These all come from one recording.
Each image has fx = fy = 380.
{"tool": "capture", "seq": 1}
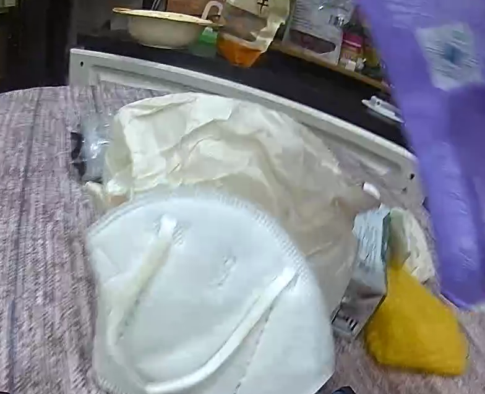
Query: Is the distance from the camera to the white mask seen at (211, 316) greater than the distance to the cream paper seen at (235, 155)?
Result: no
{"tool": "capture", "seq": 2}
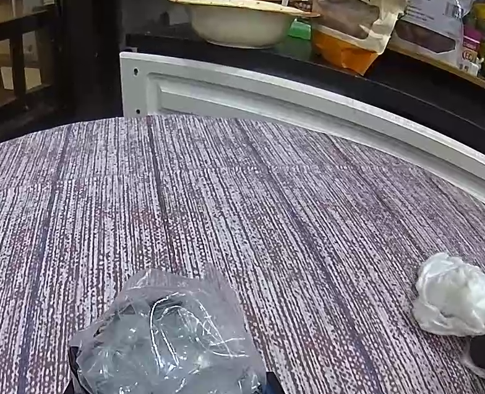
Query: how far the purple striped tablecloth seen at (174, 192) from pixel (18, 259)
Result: 112 millimetres
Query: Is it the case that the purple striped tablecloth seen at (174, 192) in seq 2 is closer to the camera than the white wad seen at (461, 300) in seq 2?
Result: no
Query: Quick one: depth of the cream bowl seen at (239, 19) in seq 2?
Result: 500 millimetres
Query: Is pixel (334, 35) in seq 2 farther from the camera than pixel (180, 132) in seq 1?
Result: yes
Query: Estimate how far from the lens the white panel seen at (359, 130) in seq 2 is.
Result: 496 millimetres
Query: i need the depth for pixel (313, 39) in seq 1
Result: 816 millimetres
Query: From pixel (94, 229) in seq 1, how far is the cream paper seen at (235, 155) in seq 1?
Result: 69 millimetres
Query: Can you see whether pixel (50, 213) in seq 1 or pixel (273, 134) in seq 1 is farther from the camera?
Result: pixel (50, 213) in seq 1
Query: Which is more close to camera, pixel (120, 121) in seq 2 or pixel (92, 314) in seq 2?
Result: pixel (92, 314) in seq 2
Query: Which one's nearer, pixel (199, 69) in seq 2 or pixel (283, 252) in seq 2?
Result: pixel (283, 252) in seq 2
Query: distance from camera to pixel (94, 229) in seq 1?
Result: 128 millimetres
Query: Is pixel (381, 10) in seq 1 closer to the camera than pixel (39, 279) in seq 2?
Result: yes
